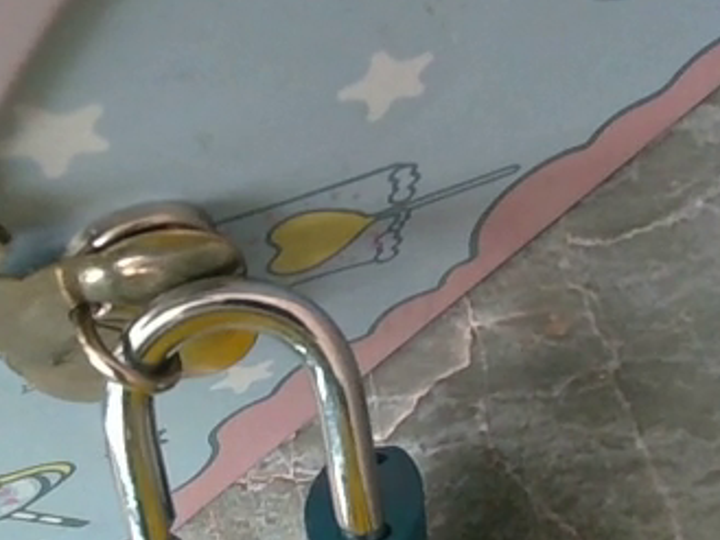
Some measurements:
Find the distance between the spot at pixel 3,302 and the camera. I need it in centimeters. Roughly is fine.

7

camera to the spot at pixel 633,112 longer than camera to the spot at pixel 239,412?

No.

Estimate, in the real 3D scene, the distance from the spot at pixel 633,112 to the spot at pixel 239,512. I need it in centimeters. Roughly is fine.

8

Checking: how far is the spot at pixel 390,154 from my camera right now? I need it in centimeters. Roughly is fine.

7

